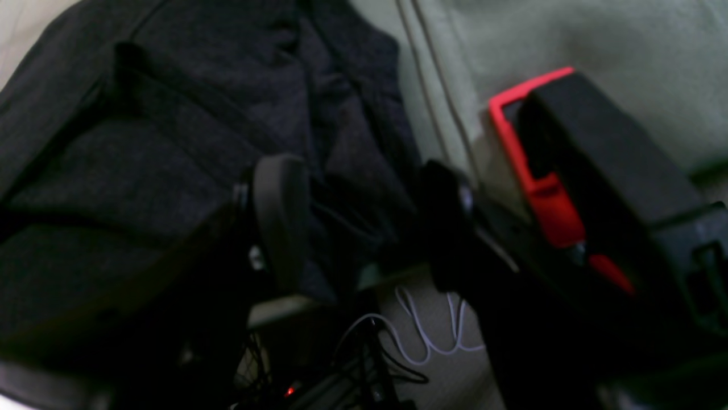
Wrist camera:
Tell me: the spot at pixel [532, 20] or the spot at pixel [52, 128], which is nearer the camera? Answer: spot at pixel [532, 20]
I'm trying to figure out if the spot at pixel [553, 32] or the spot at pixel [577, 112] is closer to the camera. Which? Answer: spot at pixel [577, 112]
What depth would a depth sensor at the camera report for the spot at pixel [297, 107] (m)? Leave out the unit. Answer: 0.134
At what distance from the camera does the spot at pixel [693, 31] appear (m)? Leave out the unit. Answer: 0.105
